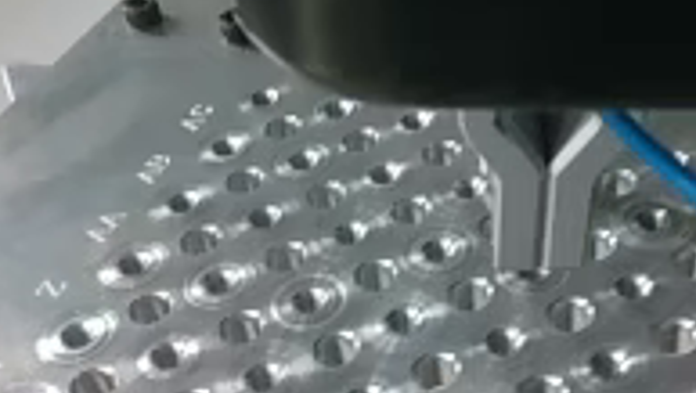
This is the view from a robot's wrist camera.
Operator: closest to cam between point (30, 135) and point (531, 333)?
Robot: point (531, 333)
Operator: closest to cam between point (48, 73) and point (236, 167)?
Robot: point (236, 167)
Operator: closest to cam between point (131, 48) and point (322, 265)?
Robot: point (322, 265)
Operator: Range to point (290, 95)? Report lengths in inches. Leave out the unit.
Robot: 10.8
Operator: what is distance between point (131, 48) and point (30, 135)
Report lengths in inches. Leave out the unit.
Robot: 1.6
